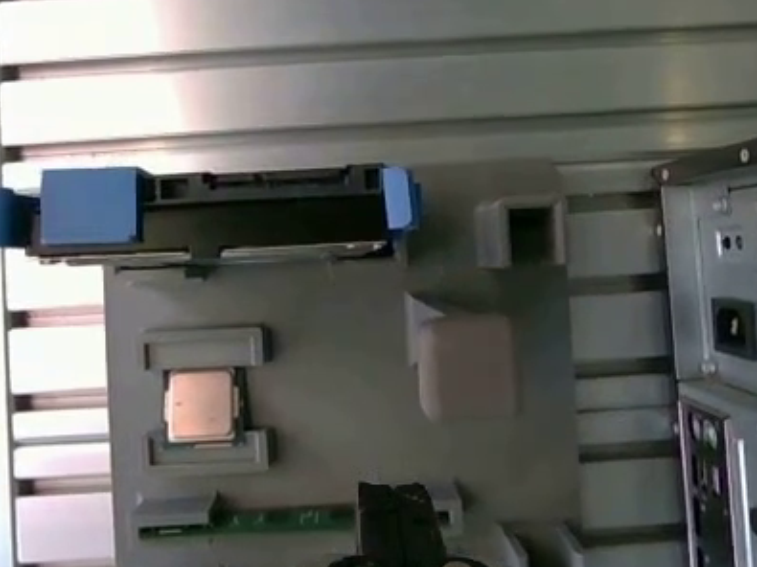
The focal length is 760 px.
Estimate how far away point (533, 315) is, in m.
0.356
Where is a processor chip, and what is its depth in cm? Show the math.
Pixel: (204, 399)
Opposite edges: (165, 407), (236, 407)
Size in pixels = 236 - 165 = 71 px
Actual size ~ 3.2 cm
Depth = focal length * actual size / size in pixels = 760 * 3.2 / 71 = 34.3 cm
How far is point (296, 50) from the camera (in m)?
0.368
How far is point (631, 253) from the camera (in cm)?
36.3
